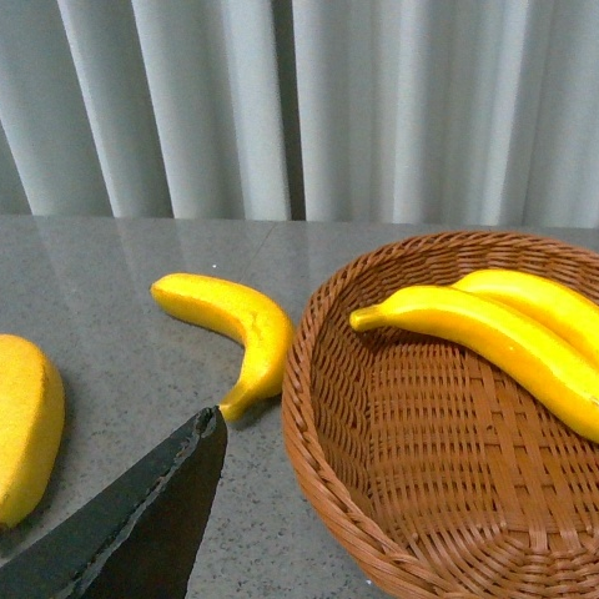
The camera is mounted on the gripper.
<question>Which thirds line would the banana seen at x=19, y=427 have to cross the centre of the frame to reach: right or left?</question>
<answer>Right.</answer>
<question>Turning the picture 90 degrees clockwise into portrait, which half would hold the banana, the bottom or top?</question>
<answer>Top.</answer>
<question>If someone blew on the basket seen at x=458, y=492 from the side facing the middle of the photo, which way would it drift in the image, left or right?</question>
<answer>Right.</answer>
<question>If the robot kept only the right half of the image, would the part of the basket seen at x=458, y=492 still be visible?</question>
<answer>Yes.</answer>
